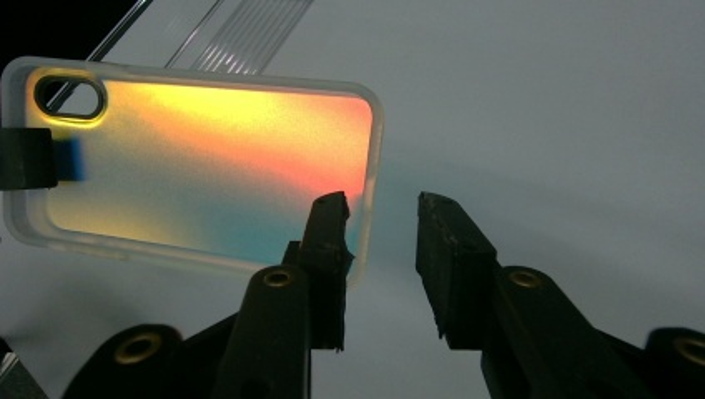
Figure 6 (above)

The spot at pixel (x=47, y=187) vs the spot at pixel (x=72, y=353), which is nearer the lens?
spot at pixel (x=47, y=187)
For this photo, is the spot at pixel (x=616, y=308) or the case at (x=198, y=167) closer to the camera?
case at (x=198, y=167)
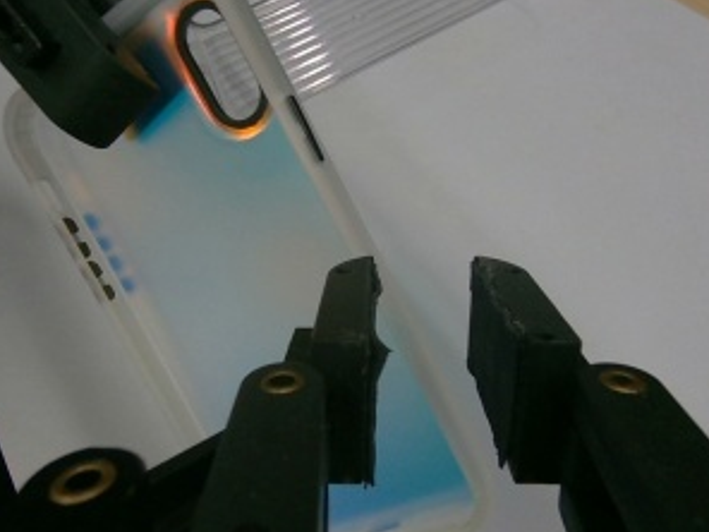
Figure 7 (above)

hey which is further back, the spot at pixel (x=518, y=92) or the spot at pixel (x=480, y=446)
spot at pixel (x=518, y=92)
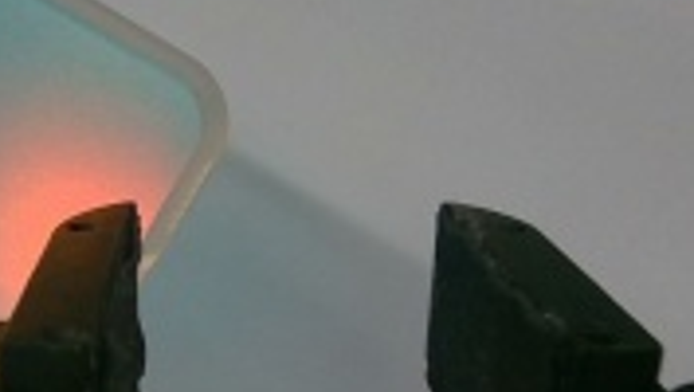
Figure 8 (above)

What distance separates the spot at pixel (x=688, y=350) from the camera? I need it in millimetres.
244
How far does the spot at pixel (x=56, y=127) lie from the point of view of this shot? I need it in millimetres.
151
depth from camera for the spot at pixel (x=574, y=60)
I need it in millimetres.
298
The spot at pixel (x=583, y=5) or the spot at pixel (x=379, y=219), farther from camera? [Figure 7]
spot at pixel (x=583, y=5)
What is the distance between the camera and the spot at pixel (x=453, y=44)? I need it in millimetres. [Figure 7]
353
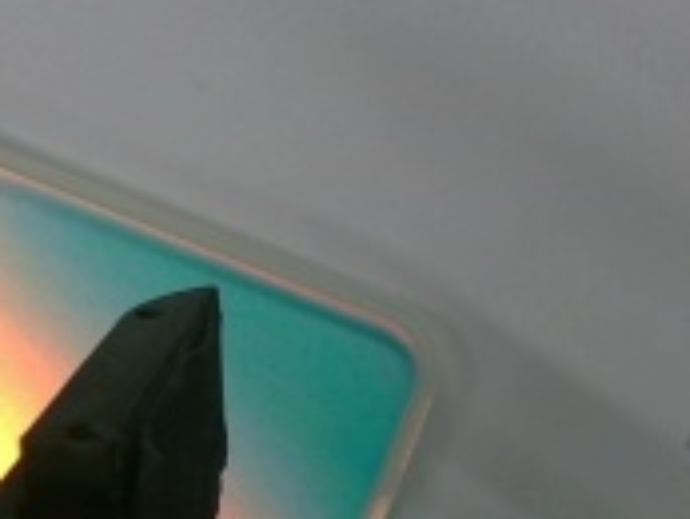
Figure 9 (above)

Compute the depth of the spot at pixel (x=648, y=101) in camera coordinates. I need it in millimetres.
163
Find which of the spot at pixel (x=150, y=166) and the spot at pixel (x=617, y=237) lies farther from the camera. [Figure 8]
spot at pixel (x=617, y=237)
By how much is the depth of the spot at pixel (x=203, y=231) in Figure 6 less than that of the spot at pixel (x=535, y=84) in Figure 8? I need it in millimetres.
140
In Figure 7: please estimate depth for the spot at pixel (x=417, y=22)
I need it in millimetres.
365
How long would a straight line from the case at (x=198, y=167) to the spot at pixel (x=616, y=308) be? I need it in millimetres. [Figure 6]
210
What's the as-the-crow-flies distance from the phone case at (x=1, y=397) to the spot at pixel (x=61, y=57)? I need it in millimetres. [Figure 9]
67
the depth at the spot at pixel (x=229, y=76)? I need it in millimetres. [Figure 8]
300
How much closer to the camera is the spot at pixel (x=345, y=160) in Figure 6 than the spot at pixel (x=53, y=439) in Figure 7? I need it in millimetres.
116
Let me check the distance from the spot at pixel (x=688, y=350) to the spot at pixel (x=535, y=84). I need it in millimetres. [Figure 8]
97
